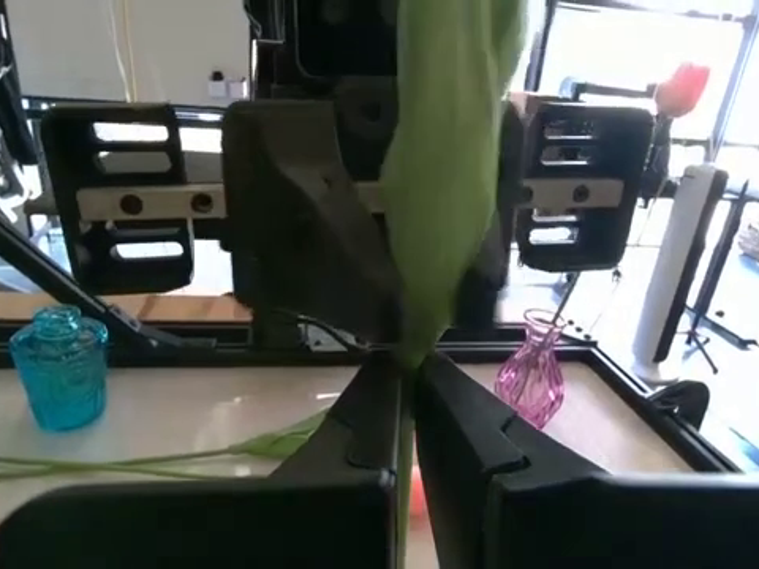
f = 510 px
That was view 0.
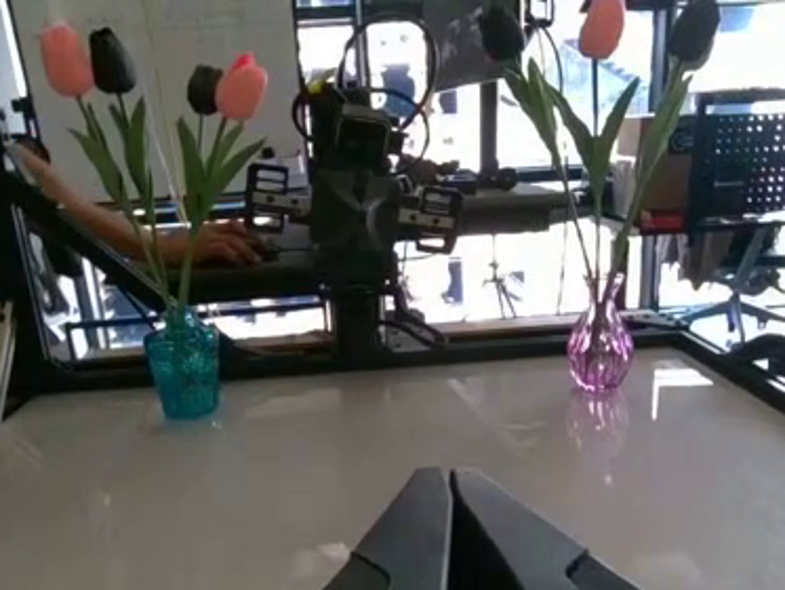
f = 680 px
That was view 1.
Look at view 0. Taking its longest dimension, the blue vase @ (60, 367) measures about 10.3 cm.
